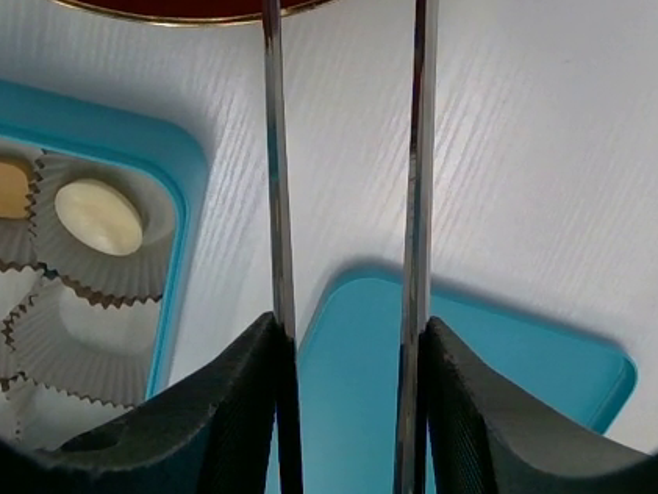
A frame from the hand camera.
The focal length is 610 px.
What's the range from the camera to the spot at pixel (88, 283) in centimeters? Use a full sentence.

By my estimate, the spot at pixel (88, 283) is 26.5 centimetres from the camera.

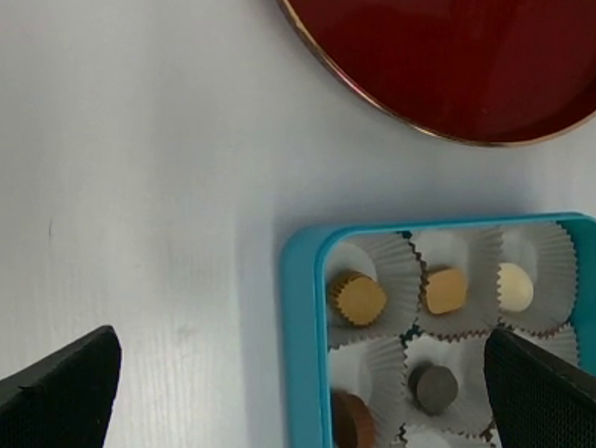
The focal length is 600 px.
What's the range from the camera to the spot at pixel (472, 320) in centimeters? Use a full sentence.

By my estimate, the spot at pixel (472, 320) is 35.3 centimetres from the camera.

